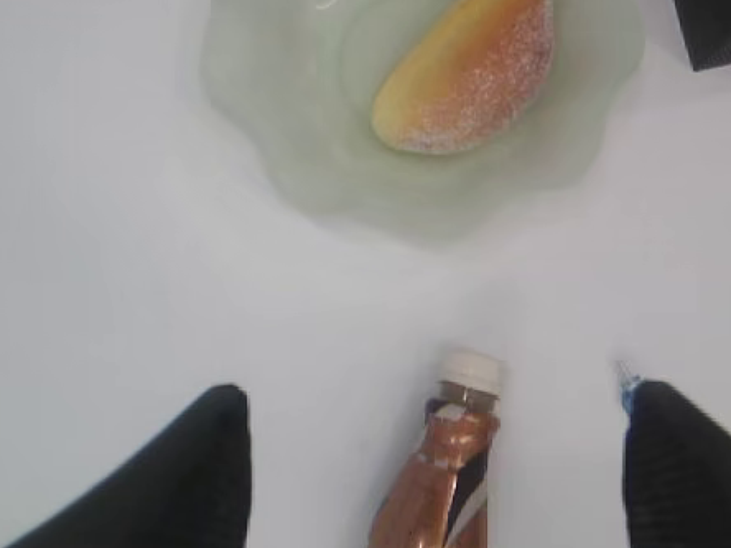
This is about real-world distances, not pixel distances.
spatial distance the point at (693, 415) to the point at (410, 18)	38cm.
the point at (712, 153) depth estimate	44cm.
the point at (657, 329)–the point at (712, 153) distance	10cm.
